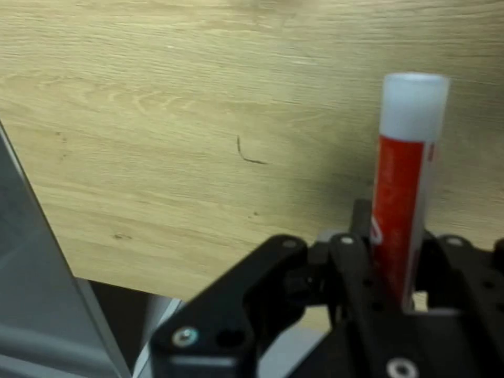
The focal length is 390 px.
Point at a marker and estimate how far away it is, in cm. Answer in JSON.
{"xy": [404, 179], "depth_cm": 11.9}
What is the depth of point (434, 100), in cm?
10.9
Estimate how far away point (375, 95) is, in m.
0.317
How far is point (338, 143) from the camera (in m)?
0.350
